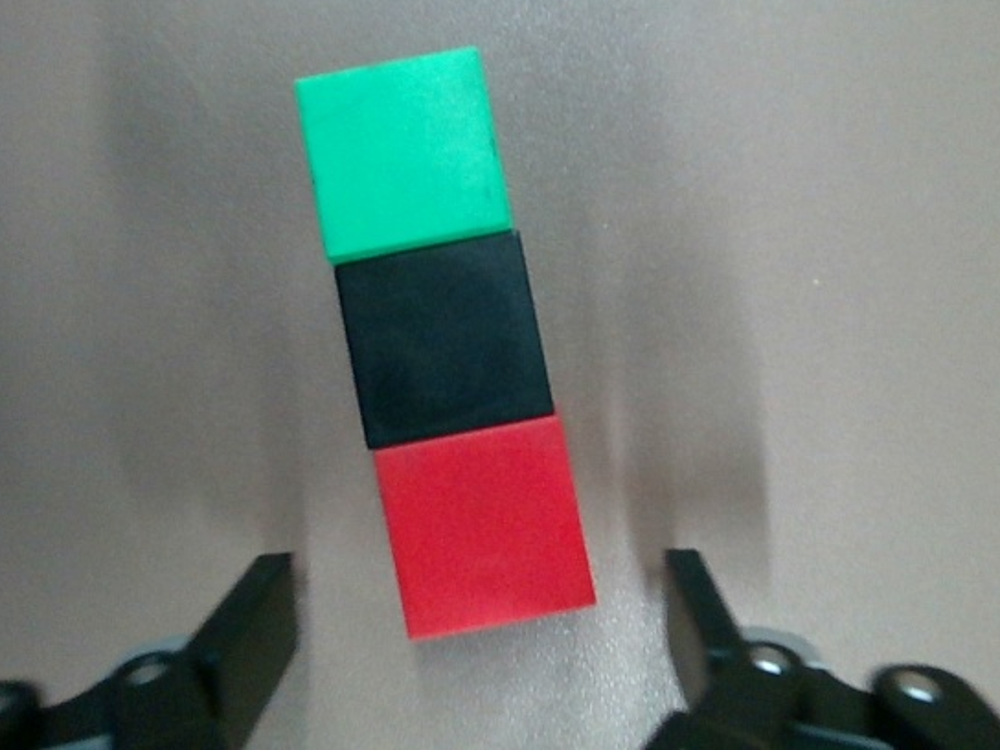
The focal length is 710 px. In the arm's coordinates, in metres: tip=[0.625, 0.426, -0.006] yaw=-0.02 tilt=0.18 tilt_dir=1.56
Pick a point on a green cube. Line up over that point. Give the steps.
Green cube: pixel (401, 147)
Where the gripper would land: (479, 570)
Offset right in the picture ≈ -0.011 m
Offset up in the picture ≈ 0.088 m
Picture right, in the arm's axes = (cos(yaw), sin(yaw)) = (cos(-0.02), sin(-0.02)) = (1.000, -0.020)
Picture up, in the arm's axes = (-sin(yaw), cos(yaw)) = (0.020, 1.000)
Move = offset right × picture right + offset up × picture up = -0.011 × (1.000, -0.020) + 0.088 × (0.020, 1.000) = (-0.009, 0.088) m
Target = tip + move = (0.625, 0.426) + (-0.009, 0.088) = (0.616, 0.514) m
Distance to move = √((-0.009)² + 0.088²) = 0.088 m
Lined up before moving (within 0.02 m)? 0.088 ≥ 0.02, so no
